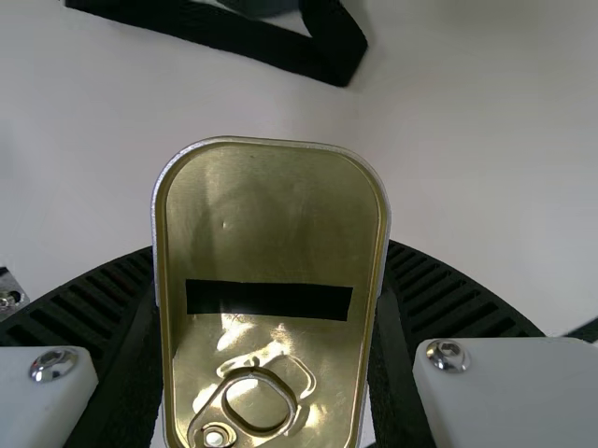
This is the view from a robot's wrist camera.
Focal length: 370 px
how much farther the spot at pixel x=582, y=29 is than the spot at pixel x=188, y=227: 15.9 cm
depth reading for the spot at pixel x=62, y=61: 22.9 cm
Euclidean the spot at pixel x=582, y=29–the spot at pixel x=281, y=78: 20.8 cm
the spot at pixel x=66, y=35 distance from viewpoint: 22.7 cm
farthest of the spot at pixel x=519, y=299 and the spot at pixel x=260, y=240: the spot at pixel x=519, y=299
